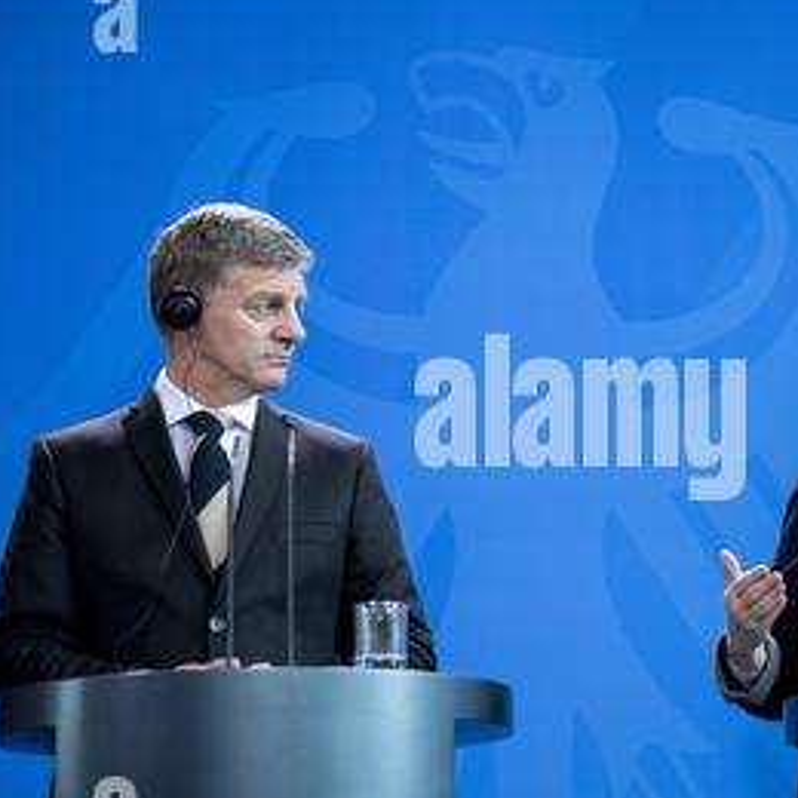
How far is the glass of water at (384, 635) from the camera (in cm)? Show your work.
Endpoints: (380, 600), (380, 669)
Actual size ≈ 9.9 cm
Apparent size = 669 - 600 = 69 px
Focal length ≈ 2160 px
Distance from the camera = focal length * actual size / apparent size = 2160 * 9.9 / 69 = 309.9 cm
